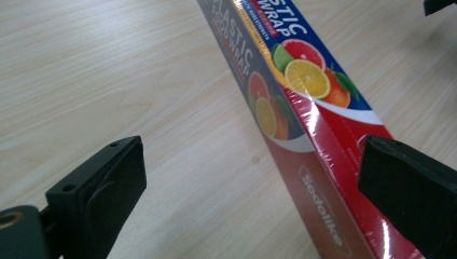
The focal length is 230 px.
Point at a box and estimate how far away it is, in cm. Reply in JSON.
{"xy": [316, 118], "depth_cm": 13.2}
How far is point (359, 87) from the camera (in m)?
0.23
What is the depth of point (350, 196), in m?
0.11
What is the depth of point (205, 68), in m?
0.21
